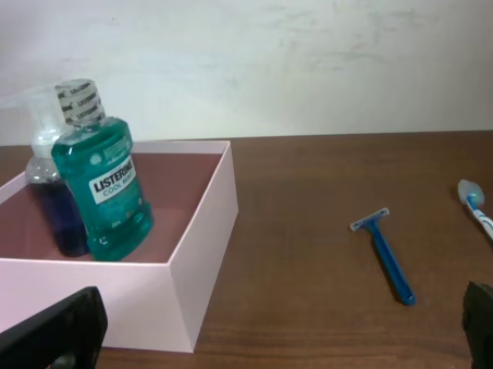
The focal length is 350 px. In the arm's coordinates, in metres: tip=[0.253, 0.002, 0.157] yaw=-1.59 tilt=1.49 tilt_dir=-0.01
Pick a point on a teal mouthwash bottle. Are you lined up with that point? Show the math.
Teal mouthwash bottle: pixel (93, 157)
Spot straight below the gripper: below the picture
Gap right in the picture ≈ -0.160 m
Gap up in the picture ≈ 0.204 m
Picture right, in the arm's axes = (cos(yaw), sin(yaw)) = (cos(-1.59), sin(-1.59)) = (-0.019, -1.000)
Picture up, in the arm's axes = (-sin(yaw), cos(yaw)) = (1.000, -0.019)
Move = gap right × picture right + gap up × picture up = -0.160 × (-0.019, -1.000) + 0.204 × (1.000, -0.019) = (0.207, 0.156) m
Target = tip + move = (0.253, 0.002) + (0.207, 0.156) = (0.460, 0.158) m
Distance to move = √(0.207² + 0.156²) = 0.259 m
Lined up (within 0.02 m)? 0.259 ≥ 0.02, so no
